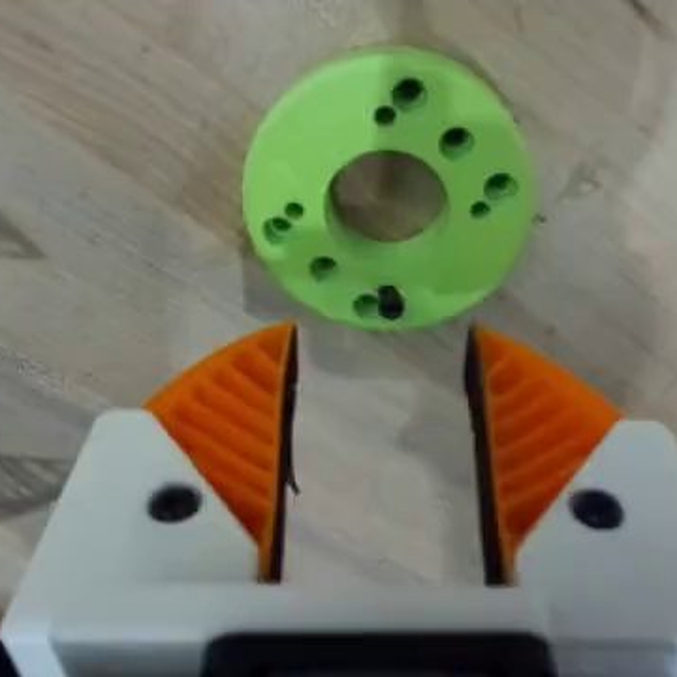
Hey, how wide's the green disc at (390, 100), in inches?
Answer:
Looks like 3.6 in.
